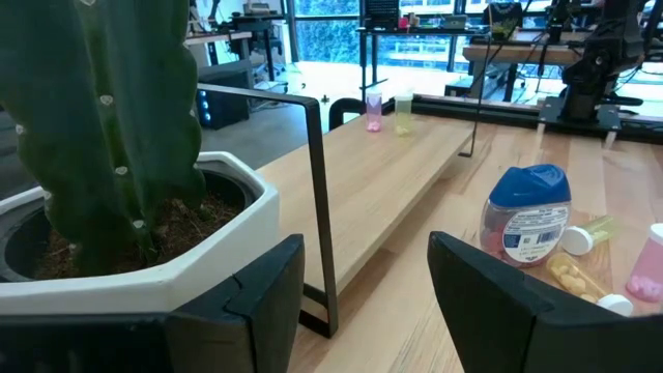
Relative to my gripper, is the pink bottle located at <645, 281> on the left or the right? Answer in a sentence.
To line up with the pink bottle located at <645, 281>, the gripper must shift right.

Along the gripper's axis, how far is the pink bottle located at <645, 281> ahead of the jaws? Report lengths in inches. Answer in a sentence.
The remaining forward travel before the fingers are even with the pink bottle located at <645, 281> is 5.4 inches.

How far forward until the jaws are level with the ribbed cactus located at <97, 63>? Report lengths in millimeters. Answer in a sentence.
The fingertips would come level with the ribbed cactus located at <97, 63> after a forward move of 22 millimeters.

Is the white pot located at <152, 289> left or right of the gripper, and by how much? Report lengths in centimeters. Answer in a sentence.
Lining my fingers up with the white pot located at <152, 289> takes a sideways move of 7.4 centimeters to the left.

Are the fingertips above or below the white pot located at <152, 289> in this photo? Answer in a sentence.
In the photo, the fingertips are above the white pot located at <152, 289>.

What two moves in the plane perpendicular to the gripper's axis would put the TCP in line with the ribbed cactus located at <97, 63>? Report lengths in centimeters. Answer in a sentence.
The alignment correction needed for the ribbed cactus located at <97, 63> in the gripper's own frame is 8.9 centimeters to the left and 5.7 centimeters up.

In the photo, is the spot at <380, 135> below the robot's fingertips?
No.

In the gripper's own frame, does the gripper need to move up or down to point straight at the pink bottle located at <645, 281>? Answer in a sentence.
To aim directly at the pink bottle located at <645, 281>, the end effector must shift, in its own frame, down.

